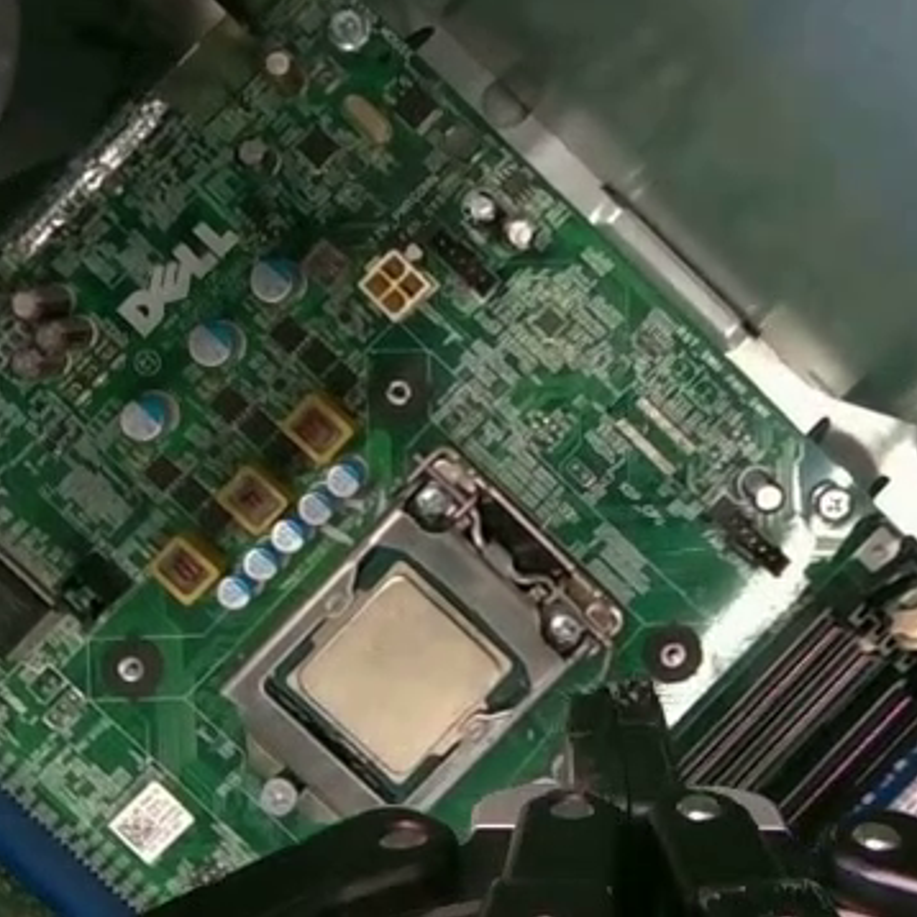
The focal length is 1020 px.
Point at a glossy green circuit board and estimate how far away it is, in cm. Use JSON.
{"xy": [544, 362], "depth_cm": 20.0}
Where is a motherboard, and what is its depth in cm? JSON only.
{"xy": [324, 459], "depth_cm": 19.1}
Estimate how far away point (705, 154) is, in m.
0.130
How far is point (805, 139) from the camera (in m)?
0.097
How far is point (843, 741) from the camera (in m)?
0.197
